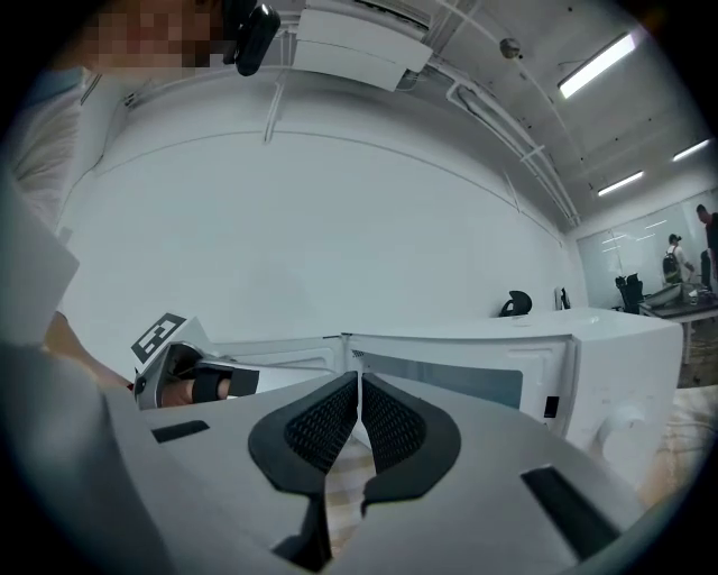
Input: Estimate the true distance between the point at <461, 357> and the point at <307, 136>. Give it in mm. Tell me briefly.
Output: Going straight from the point at <461, 357> to the point at <307, 136> covers 1252 millimetres.
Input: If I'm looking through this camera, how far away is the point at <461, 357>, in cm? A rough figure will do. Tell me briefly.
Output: From the viewpoint of this photo, the point at <461, 357> is 16 centimetres away.
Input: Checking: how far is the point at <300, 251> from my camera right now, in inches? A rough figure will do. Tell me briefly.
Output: Looking through the camera, the point at <300, 251> is about 28 inches away.
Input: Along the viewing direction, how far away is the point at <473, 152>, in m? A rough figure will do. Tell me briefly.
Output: The camera is separated from the point at <473, 152> by 1.42 metres.
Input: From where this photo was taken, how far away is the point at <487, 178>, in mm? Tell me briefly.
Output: From where the picture was taken, the point at <487, 178> is about 1374 millimetres away.
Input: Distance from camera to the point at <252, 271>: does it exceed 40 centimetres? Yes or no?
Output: yes
